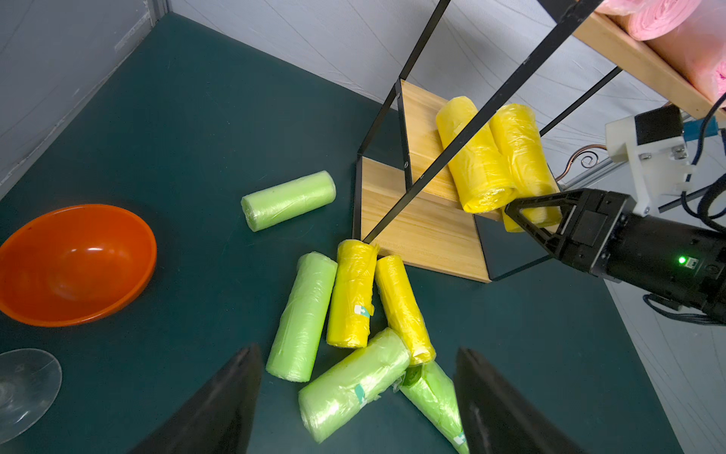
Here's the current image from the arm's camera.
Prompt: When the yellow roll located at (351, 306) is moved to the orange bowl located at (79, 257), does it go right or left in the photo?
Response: Left.

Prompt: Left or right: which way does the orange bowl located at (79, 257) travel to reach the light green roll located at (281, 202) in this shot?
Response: Right.

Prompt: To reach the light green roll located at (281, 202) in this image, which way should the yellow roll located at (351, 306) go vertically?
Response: Up.

